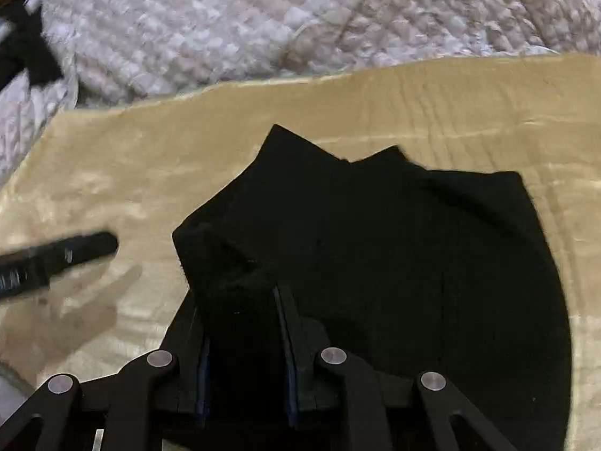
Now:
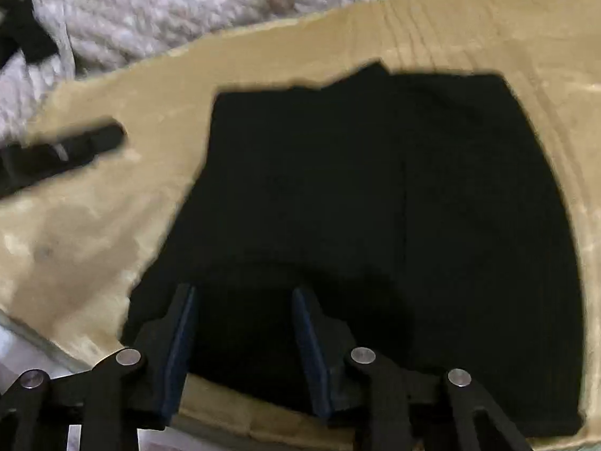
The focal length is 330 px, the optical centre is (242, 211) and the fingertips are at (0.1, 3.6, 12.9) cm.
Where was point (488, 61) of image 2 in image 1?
[502, 152]
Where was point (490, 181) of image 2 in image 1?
[498, 288]
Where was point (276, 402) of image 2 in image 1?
out of view
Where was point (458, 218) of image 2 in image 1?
[465, 324]
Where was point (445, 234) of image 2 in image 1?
[451, 340]
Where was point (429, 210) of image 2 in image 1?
[439, 317]
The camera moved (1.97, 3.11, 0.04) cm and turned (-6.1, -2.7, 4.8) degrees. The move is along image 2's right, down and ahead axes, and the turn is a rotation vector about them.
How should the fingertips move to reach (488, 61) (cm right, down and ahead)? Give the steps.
Same point in image 1: (502, 152)
Lens distortion: too large to triangulate
Depth ≈ 18.1 cm
Right of the camera ≈ 19.0 cm
Down from the camera ≈ -11.6 cm
Offset = (right, down, depth) − fingertips = (19.0, -11.6, 18.1) − (0.1, 3.6, 12.9) = (18.9, -15.2, 5.2) cm
Between the fingers? no
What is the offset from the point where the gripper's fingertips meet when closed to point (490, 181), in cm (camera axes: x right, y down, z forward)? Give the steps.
Same point in image 1: (498, 288)
Lens distortion: too large to triangulate
Depth ≈ 12.2 cm
Right of the camera ≈ 11.7 cm
Down from the camera ≈ -1.4 cm
Offset = (right, down, depth) − fingertips = (11.7, -1.4, 12.2) − (0.1, 3.6, 12.9) = (11.6, -5.0, -0.7) cm
Between the fingers? no
